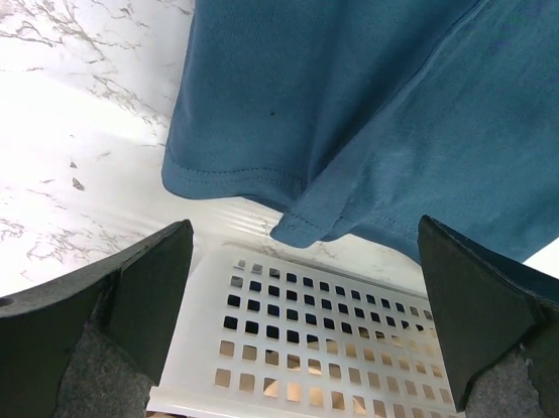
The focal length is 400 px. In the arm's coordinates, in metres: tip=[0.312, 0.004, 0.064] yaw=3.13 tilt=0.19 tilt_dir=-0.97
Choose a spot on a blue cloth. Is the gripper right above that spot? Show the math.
Blue cloth: pixel (378, 83)
Going straight down, the gripper lands at: (314, 152)
Offset right in the image ≈ 0.026 m
Offset up in the image ≈ 0.037 m
Image right, in the arm's axes = (cos(yaw), sin(yaw)) = (cos(3.13), sin(3.13)) = (-1.000, 0.012)
Image up, in the arm's axes = (-sin(yaw), cos(yaw)) = (-0.012, -1.000)
Move = offset right * image right + offset up * image up = 0.026 * (-1.000, 0.012) + 0.037 * (-0.012, -1.000) = (-0.026, -0.037) m
Goal = tip + move = (0.312, 0.004) + (-0.026, -0.037) = (0.286, -0.033) m
Distance to move = sqrt((-0.026)^2 + (-0.037)^2) = 0.045 m
Lined up (within 0.02 m)? 0.045 >= 0.02, so no
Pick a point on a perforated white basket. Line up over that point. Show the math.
Perforated white basket: pixel (280, 337)
Going straight down, the gripper lands at: (314, 152)
Offset right in the image ≈ -0.011 m
Offset up in the image ≈ -0.070 m
Image right, in the arm's axes = (cos(yaw), sin(yaw)) = (cos(3.13), sin(3.13)) = (-1.000, 0.012)
Image up, in the arm's axes = (-sin(yaw), cos(yaw)) = (-0.012, -1.000)
Move = offset right * image right + offset up * image up = -0.011 * (-1.000, 0.012) + (-0.070) * (-0.012, -1.000) = (0.012, 0.070) m
Goal = tip + move = (0.312, 0.004) + (0.012, 0.070) = (0.324, 0.074) m
Distance to move = sqrt(0.012^2 + 0.070^2) = 0.071 m
Lined up before moving (within 0.02 m)? 0.071 >= 0.02, so no
